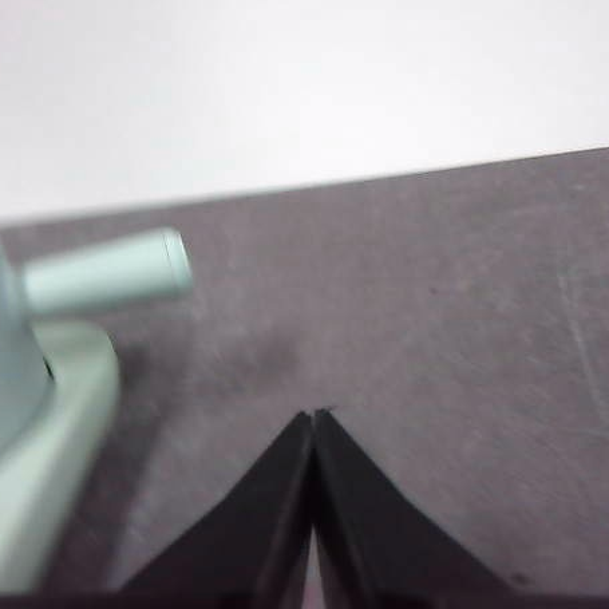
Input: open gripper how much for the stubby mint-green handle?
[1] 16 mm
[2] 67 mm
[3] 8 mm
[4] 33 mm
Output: 4
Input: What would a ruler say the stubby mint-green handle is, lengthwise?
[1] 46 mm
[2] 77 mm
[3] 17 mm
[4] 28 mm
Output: 2
